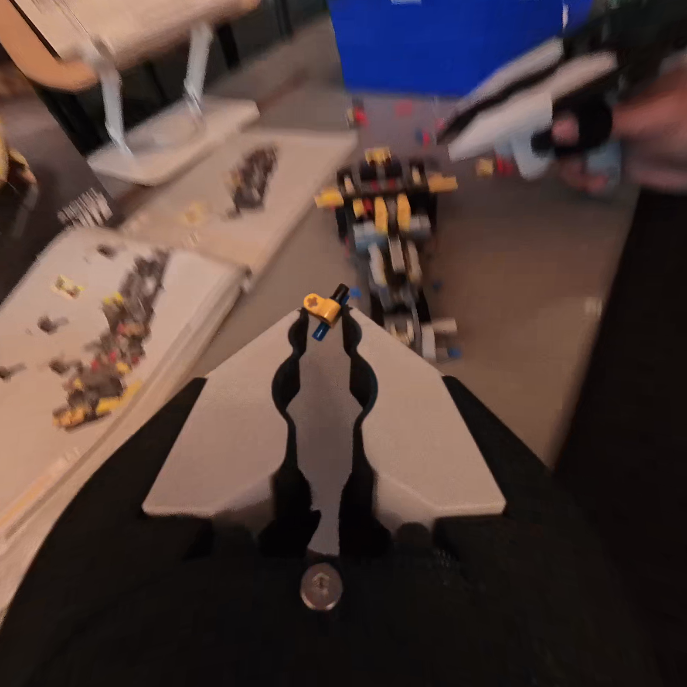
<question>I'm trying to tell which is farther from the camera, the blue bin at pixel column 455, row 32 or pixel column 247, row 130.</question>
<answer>Pixel column 247, row 130</answer>
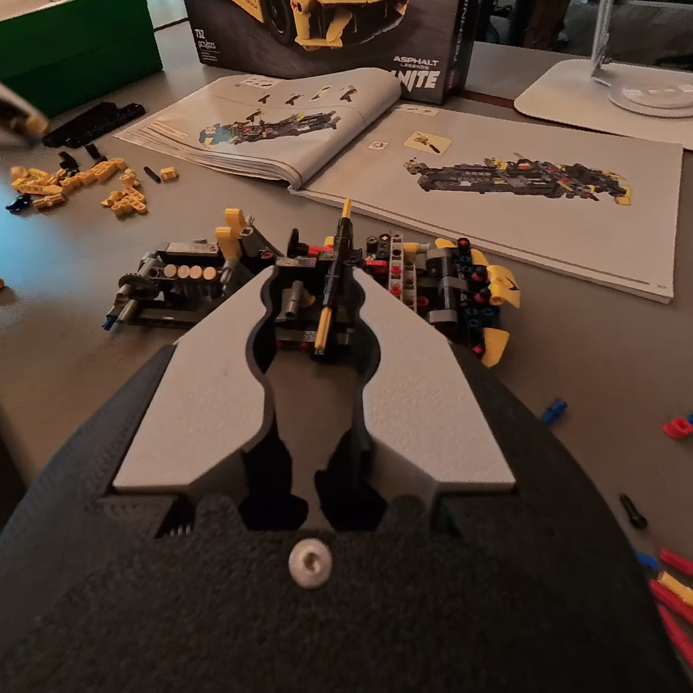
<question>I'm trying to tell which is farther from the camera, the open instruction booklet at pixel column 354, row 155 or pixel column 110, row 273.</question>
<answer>The open instruction booklet at pixel column 354, row 155</answer>
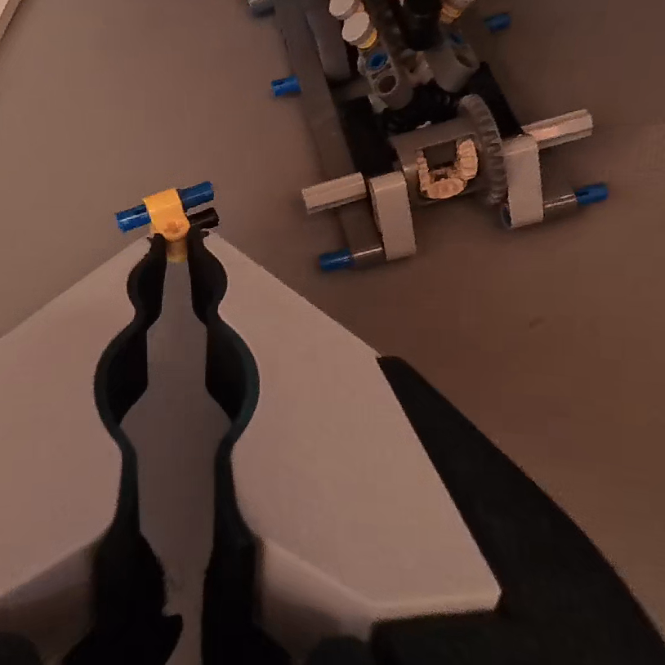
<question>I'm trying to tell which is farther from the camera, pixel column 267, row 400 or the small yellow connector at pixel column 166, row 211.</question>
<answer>The small yellow connector at pixel column 166, row 211</answer>
